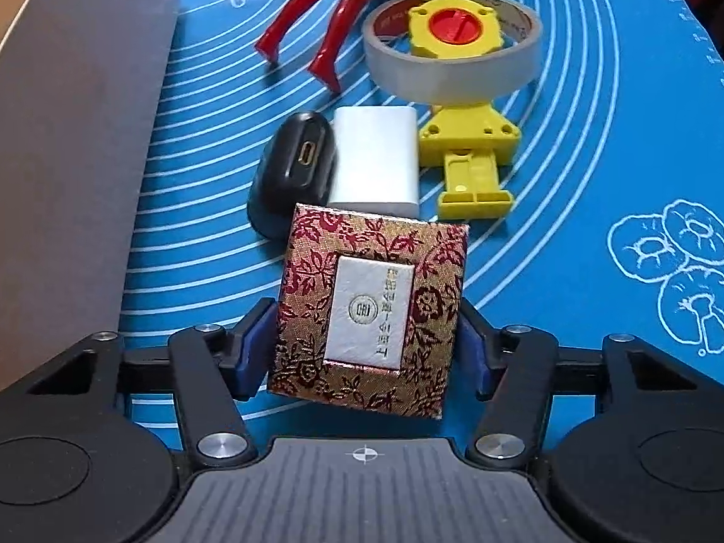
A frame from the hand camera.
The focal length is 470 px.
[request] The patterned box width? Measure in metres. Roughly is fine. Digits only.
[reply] 0.05
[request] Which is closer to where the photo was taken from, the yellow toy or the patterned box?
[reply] patterned box
